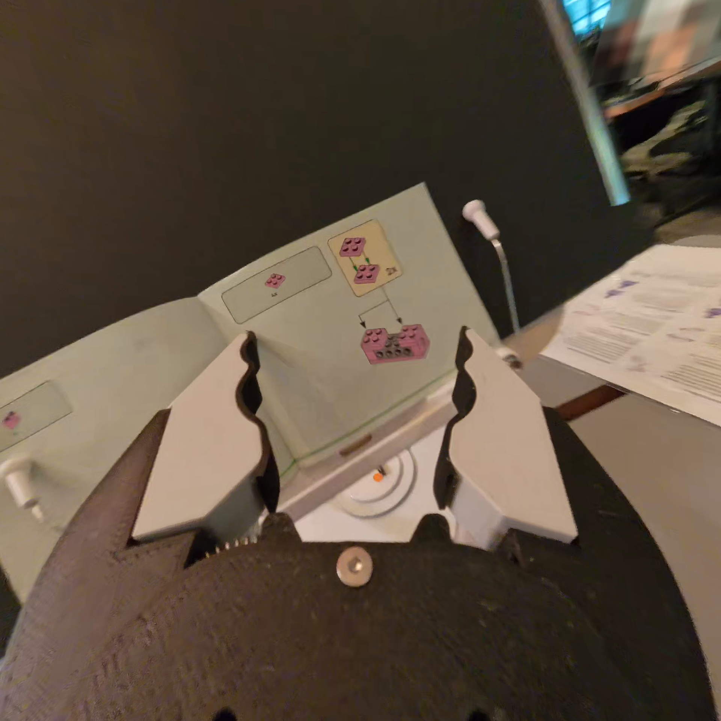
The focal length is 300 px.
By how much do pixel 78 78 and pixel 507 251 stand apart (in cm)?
22.1

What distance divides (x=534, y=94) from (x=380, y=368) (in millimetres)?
184

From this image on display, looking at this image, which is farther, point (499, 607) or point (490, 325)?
point (490, 325)

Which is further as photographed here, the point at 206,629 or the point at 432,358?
the point at 432,358

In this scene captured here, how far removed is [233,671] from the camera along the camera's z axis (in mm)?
40

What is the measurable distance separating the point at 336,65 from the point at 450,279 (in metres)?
0.123

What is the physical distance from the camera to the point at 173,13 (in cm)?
13.6

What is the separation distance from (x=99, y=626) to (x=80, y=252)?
14.8 cm

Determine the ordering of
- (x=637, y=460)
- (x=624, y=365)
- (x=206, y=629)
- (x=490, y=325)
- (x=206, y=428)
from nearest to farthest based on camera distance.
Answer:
(x=206, y=629) → (x=206, y=428) → (x=490, y=325) → (x=637, y=460) → (x=624, y=365)

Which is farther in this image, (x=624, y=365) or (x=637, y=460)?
(x=624, y=365)

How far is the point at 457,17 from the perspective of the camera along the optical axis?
164mm

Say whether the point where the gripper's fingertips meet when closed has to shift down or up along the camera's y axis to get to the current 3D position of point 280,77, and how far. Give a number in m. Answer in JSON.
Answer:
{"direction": "up", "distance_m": 0.124}

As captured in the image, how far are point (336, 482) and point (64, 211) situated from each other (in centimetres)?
17.0

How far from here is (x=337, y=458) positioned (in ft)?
0.500

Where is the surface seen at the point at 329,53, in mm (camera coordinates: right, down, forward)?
(-16, -154, 152)

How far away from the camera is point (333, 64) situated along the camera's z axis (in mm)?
153

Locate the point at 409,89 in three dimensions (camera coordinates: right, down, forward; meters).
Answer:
(0.026, -0.145, 0.162)

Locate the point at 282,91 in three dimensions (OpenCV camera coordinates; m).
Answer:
(-0.038, -0.132, 0.148)

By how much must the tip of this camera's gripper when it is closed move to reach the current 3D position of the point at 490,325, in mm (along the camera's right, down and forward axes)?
(77, -6, 25)

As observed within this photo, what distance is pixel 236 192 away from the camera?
14.6 centimetres

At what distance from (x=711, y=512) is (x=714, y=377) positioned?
0.428ft

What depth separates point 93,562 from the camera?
0.054m

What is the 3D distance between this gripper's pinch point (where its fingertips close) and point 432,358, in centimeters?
4.6

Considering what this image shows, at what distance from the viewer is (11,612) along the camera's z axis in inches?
5.41

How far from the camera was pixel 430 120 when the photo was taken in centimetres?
16.5

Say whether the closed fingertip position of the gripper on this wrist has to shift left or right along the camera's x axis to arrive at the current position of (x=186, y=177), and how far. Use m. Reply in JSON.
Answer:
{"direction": "left", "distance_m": 0.081}

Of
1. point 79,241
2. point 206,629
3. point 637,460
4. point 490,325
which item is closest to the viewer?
point 206,629
